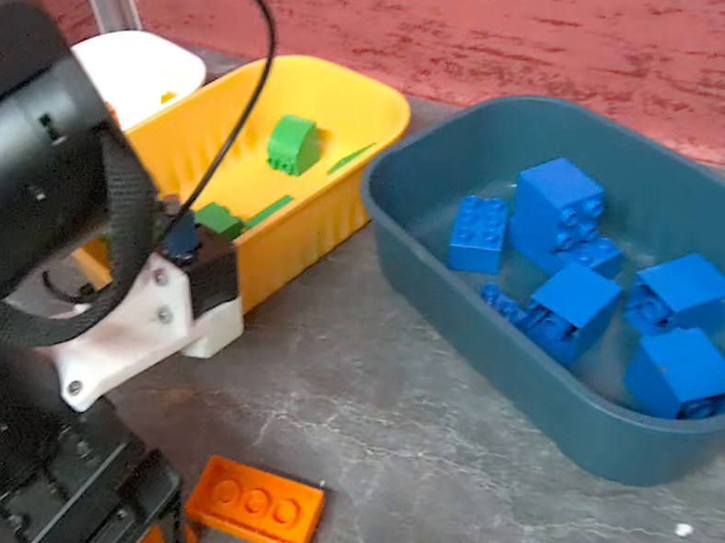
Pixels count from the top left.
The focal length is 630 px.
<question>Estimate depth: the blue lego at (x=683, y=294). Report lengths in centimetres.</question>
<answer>around 34 cm</answer>
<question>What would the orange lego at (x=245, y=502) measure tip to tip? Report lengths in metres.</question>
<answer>around 0.07 m</answer>
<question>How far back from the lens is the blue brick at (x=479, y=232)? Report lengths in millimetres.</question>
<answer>around 406 mm</answer>
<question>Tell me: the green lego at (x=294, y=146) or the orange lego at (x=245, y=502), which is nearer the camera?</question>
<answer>the orange lego</answer>
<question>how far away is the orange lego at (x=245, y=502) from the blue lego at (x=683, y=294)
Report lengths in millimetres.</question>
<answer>around 254 mm</answer>
